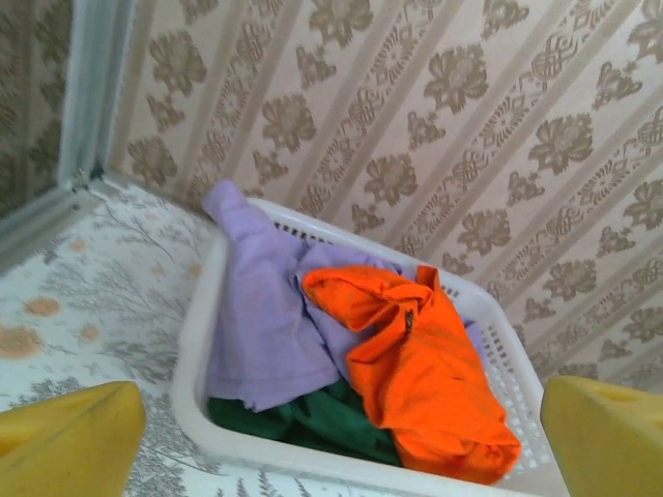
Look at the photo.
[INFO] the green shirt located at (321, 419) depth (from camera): 0.31 metres.
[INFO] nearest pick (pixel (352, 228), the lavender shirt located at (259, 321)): The lavender shirt located at (259, 321).
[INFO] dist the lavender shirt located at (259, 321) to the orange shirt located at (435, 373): 0.15 metres.
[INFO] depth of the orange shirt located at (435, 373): 0.32 metres.
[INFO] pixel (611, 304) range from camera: 0.55 metres.
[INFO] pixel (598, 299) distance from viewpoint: 0.55 metres.
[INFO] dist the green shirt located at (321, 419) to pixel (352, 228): 0.28 metres.
